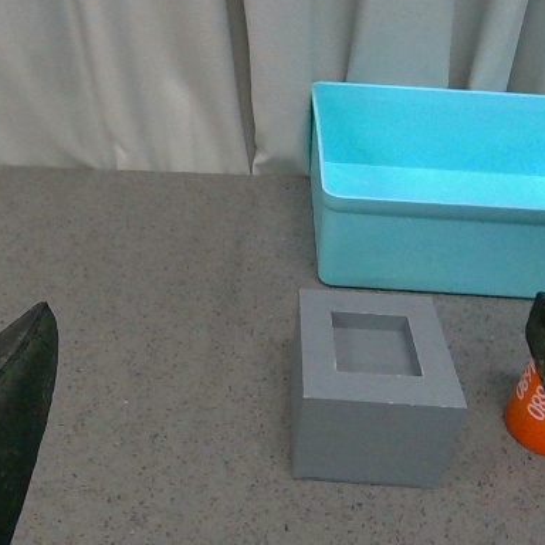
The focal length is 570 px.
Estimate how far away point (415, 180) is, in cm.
65.6
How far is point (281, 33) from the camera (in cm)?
56.9
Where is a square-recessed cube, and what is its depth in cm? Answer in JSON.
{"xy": [378, 399], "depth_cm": 31.3}
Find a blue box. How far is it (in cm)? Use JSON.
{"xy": [450, 190], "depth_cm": 64.1}
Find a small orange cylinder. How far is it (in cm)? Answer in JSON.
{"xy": [532, 425], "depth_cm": 36.9}
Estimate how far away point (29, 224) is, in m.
0.578
